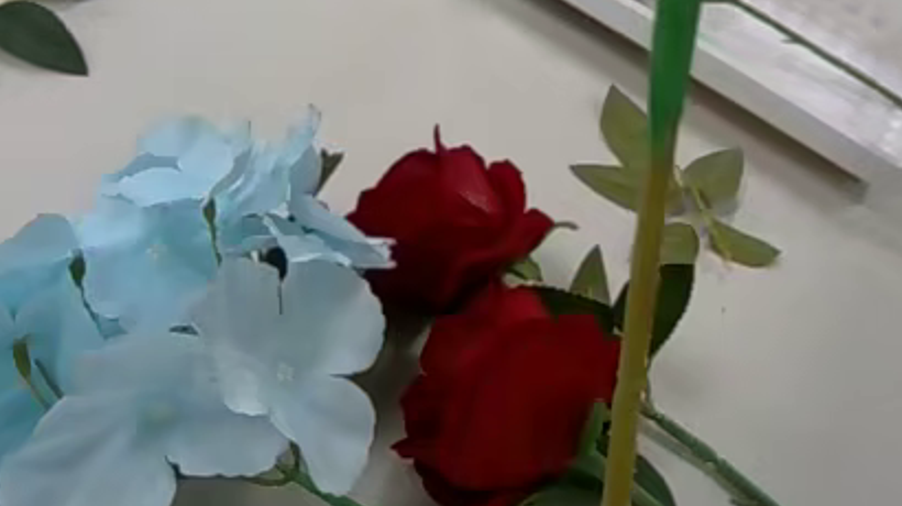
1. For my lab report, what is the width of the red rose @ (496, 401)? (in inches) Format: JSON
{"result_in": 3.1}
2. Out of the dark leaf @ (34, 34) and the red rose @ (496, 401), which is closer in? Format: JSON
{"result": "red rose"}
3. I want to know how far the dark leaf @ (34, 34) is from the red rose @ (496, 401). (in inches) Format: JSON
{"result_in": 11.7}
